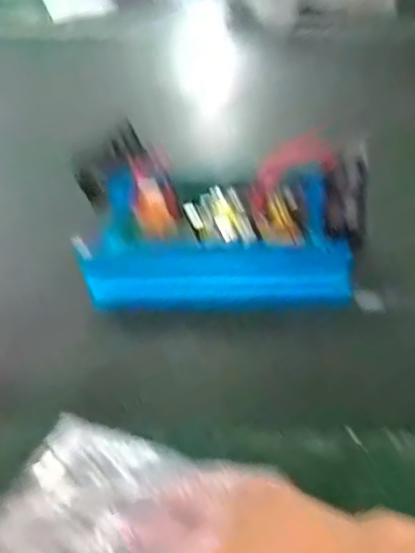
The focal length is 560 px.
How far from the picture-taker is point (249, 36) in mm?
1080

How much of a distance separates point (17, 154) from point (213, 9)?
1.971ft

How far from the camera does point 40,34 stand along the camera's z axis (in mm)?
1280

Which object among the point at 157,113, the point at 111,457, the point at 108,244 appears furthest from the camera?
the point at 157,113

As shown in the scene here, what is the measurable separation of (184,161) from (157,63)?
0.23 metres

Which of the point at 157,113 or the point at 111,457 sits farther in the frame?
the point at 157,113

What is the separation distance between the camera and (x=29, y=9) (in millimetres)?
1253

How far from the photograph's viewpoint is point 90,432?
44.2 cm

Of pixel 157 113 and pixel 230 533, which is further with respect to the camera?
pixel 157 113

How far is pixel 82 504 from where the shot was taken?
39.5 cm

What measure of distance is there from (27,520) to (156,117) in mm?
1121

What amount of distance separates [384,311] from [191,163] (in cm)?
95.3

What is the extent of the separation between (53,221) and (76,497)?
119.2cm

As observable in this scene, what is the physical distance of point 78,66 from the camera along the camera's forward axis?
1322mm

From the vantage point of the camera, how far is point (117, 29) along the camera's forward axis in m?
1.25

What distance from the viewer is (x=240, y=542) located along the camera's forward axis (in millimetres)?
306

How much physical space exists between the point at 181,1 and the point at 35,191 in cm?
60.4

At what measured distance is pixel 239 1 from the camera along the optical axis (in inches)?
41.08

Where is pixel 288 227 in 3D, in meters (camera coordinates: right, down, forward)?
(0.085, -0.049, 0.578)

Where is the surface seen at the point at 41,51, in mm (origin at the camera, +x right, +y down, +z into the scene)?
(-345, -474, 1309)

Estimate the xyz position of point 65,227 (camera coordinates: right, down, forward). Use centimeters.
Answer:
(-35.2, -11.8, 151.3)

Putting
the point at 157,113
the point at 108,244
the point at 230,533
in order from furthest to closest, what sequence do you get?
the point at 157,113 → the point at 108,244 → the point at 230,533
